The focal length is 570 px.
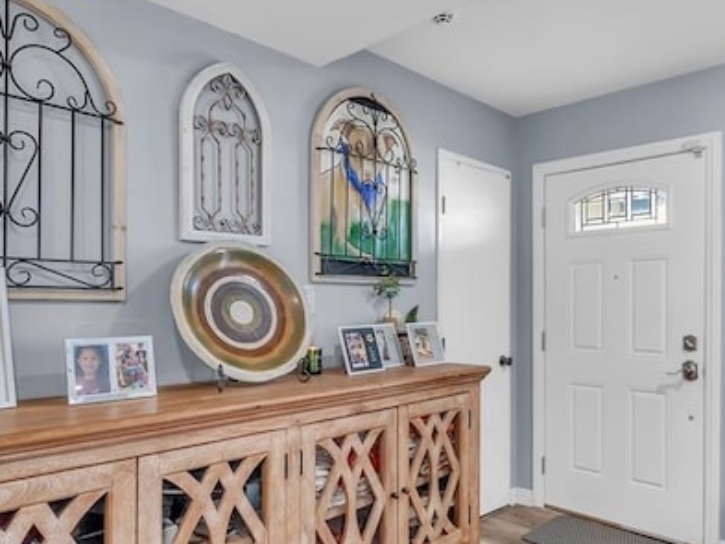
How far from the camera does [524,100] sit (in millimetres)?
3221

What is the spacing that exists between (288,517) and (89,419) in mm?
671

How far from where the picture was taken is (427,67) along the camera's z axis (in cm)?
284

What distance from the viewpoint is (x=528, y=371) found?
3325mm

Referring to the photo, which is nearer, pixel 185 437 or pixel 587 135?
pixel 185 437

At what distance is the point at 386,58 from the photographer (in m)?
2.76

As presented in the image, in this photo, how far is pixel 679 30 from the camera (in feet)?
7.67

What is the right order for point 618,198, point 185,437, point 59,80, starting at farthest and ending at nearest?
point 618,198, point 59,80, point 185,437

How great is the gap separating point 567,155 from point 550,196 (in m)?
0.24

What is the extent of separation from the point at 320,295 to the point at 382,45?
1.16m

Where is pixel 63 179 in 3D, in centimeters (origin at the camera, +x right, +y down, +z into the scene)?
(-89, -27, 184)

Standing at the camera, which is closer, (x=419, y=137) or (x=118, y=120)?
(x=118, y=120)

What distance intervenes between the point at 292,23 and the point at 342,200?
741 millimetres

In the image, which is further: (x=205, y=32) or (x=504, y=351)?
(x=504, y=351)

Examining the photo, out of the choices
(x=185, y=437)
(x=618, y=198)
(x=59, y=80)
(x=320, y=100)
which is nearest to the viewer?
(x=185, y=437)

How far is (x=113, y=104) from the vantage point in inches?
75.7

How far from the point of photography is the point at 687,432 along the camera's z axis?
267cm

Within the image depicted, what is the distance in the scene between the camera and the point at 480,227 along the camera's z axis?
3.22 m

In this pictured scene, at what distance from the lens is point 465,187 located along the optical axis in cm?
314

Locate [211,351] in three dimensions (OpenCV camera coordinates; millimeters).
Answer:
(-470, 256, 1848)

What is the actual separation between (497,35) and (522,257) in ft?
4.47

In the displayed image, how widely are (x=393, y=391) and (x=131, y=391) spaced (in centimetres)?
85

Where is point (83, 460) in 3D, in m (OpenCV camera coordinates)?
(-0.64, 0.44, 1.37)
